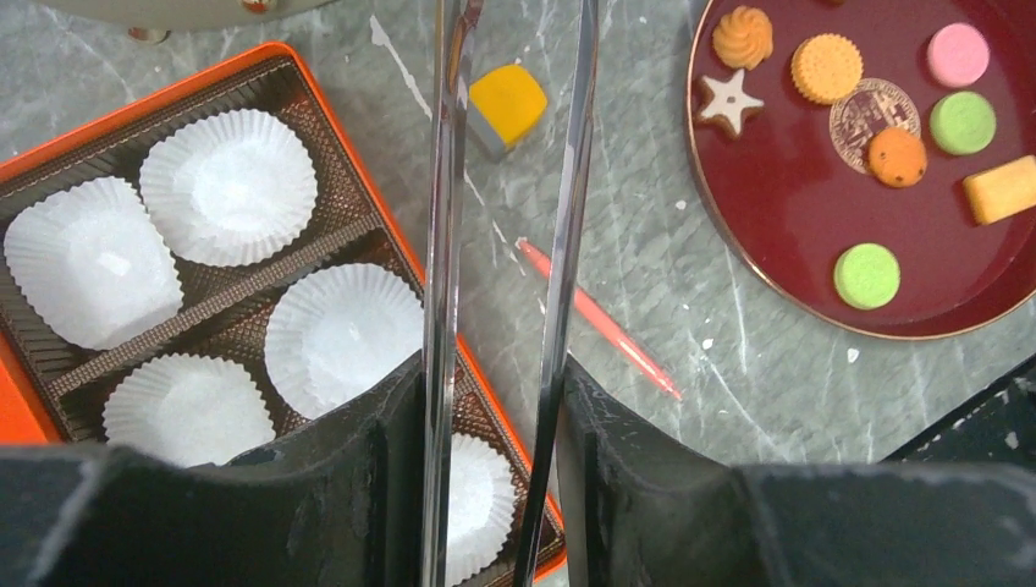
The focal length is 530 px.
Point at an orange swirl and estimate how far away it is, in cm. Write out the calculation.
Location: (743, 36)
Endpoints: (712, 37), (772, 37)
Span in pixels = 772 - 712 = 60 px
Actual span ≈ 4.1 cm
Distance from the camera = focal length · actual span / span in pixels = 530 · 4.1 / 60 = 36.2 cm
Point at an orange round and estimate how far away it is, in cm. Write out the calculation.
Location: (897, 158)
Endpoints: (897, 127), (897, 187)
Span in pixels = 187 - 127 = 60 px
Actual span ≈ 4.3 cm
Distance from the camera = focal length · actual span / span in pixels = 530 · 4.3 / 60 = 38.0 cm
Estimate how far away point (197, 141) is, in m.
0.301
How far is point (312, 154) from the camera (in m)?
0.326
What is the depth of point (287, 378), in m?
0.308
